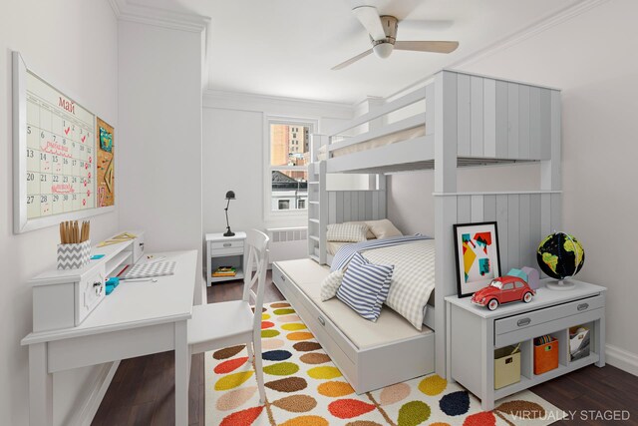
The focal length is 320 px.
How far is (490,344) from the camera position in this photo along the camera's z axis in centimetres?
166

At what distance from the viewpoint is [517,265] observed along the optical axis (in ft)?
7.11

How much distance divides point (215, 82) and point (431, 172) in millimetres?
2953

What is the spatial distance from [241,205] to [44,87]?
340cm

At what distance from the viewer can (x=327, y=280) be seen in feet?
8.43

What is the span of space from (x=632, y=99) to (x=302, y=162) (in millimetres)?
3891

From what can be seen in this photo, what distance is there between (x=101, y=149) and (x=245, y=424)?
6.03 feet

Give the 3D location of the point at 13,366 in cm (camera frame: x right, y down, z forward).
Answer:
(-107, 54, 112)

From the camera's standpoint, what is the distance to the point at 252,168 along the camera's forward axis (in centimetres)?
477

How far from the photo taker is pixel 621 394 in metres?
1.83

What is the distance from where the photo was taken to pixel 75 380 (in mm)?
1567

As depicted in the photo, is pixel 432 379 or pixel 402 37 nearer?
pixel 432 379

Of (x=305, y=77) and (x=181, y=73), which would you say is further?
(x=305, y=77)

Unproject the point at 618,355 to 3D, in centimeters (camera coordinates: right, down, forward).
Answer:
(201, 96, 214)

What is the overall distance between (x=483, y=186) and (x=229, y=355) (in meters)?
2.74

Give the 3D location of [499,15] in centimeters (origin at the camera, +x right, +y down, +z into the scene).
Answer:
(146, -159, 257)

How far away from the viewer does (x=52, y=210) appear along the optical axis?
1.39m

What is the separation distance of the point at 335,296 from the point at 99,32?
2.45m

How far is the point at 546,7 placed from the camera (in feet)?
7.98

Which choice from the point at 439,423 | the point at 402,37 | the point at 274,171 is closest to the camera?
the point at 439,423

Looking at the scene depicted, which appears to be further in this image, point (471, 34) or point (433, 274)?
point (471, 34)

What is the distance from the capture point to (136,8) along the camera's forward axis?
243 cm

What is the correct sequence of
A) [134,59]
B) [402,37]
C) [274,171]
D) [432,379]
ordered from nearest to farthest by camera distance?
[432,379] < [134,59] < [402,37] < [274,171]
